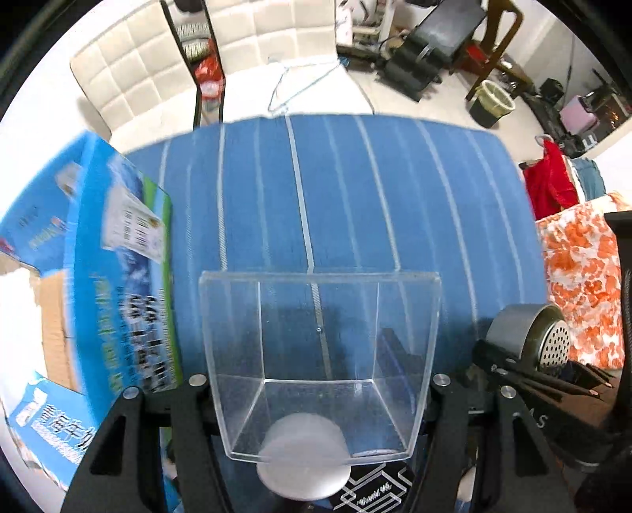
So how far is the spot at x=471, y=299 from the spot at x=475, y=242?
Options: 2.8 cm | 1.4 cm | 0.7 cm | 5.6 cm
5.6 cm

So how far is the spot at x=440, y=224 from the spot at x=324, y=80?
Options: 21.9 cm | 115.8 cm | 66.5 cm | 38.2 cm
66.5 cm

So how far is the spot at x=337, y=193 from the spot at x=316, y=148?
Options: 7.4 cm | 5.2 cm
5.2 cm

